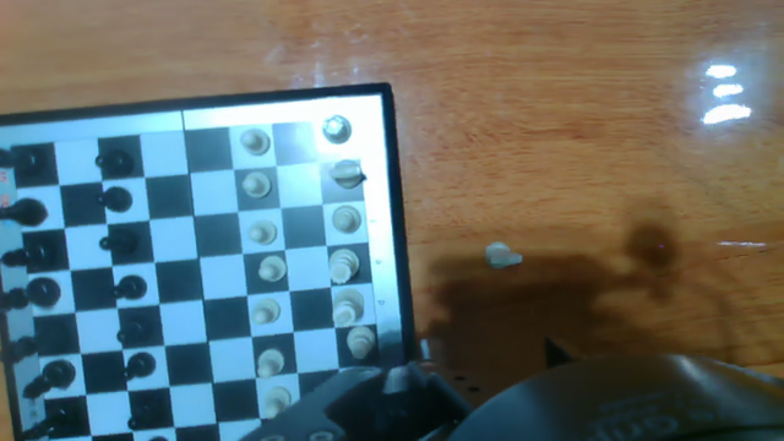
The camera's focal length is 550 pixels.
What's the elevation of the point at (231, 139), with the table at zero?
0.6 in

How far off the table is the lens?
12.4 in

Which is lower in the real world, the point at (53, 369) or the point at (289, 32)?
the point at (289, 32)

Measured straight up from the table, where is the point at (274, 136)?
0.6 in

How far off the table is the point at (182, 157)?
0.6 in

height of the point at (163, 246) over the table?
0.6 in

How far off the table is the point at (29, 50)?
0.0 in

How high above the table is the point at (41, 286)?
0.8 in

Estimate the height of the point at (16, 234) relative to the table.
0.6 in

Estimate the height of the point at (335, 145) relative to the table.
0.6 in

